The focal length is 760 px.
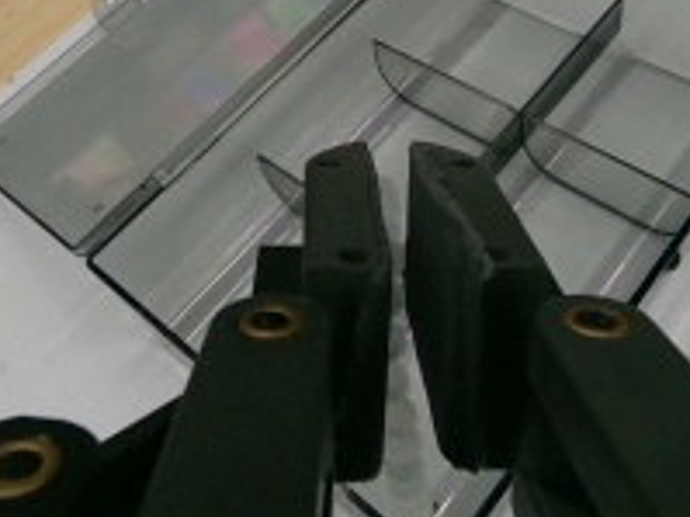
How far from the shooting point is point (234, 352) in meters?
0.071

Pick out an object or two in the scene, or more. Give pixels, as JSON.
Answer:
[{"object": "clear divided box", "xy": [646, 98]}]

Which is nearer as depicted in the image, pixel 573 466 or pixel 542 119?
pixel 573 466

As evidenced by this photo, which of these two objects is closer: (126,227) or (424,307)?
(424,307)

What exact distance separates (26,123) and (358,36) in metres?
0.141

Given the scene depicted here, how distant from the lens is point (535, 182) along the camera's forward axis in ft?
0.800

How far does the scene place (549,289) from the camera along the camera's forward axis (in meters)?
0.083

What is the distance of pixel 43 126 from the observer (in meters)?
0.293

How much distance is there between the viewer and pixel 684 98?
250mm

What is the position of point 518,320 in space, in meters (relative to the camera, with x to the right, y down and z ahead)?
(0.019, 0.007, 0.083)

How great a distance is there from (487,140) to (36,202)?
0.540 feet

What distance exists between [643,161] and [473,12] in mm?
91

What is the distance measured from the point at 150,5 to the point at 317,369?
0.288 m

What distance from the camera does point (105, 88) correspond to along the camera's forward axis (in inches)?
11.74

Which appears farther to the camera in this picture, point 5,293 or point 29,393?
point 5,293

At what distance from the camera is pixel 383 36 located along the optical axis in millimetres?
265

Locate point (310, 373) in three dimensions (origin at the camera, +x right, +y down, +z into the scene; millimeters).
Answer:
(-3, 10, 69)

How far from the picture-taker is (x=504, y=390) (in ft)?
0.279
